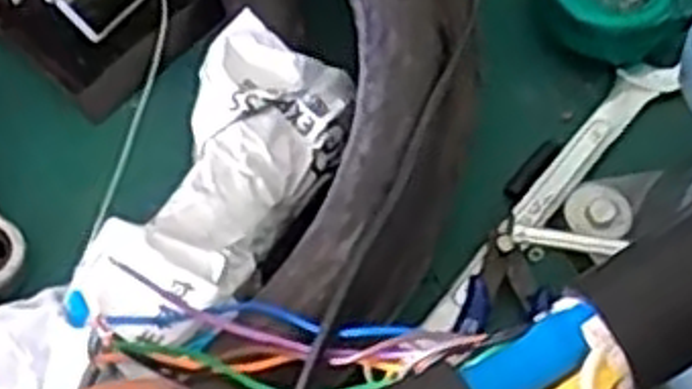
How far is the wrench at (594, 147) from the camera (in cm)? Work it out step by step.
Edge pixels: (675, 67), (514, 233)
True size across the view ≈ 11.0 cm
Size in the image = √((675 − 514)² + (233 − 67)²) = 231 px
Focal length ≈ 1160 px
Distance = focal length × true size / size in the image = 1160 × 11.0 / 231 = 55.2 cm
